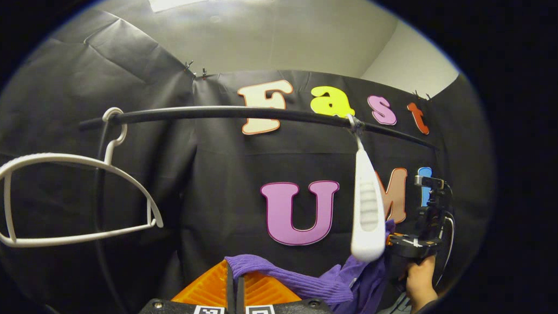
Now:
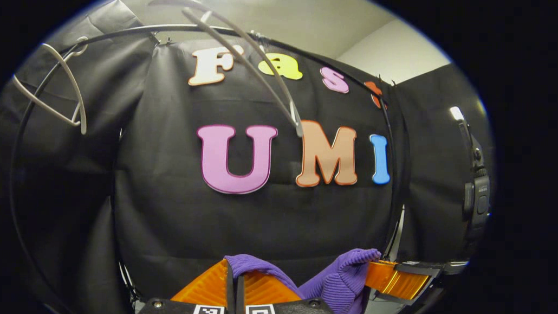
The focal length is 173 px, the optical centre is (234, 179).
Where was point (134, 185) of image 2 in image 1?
[203, 243]
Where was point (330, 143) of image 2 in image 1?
[385, 188]
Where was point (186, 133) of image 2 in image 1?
[248, 189]
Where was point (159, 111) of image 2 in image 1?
[217, 167]
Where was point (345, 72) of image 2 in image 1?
[388, 96]
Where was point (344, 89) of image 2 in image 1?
[393, 121]
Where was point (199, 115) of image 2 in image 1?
[259, 170]
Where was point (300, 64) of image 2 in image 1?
[350, 98]
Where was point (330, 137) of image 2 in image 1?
[384, 181]
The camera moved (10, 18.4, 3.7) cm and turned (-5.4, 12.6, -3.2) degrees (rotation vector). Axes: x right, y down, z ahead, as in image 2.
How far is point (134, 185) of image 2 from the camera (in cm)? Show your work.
Same point in image 1: (203, 243)
Lens distortion: too large to triangulate
Estimated depth ≈ 55.9 cm
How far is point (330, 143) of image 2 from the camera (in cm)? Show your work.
Same point in image 1: (385, 188)
Lens distortion: too large to triangulate
Estimated depth ≈ 62.3 cm
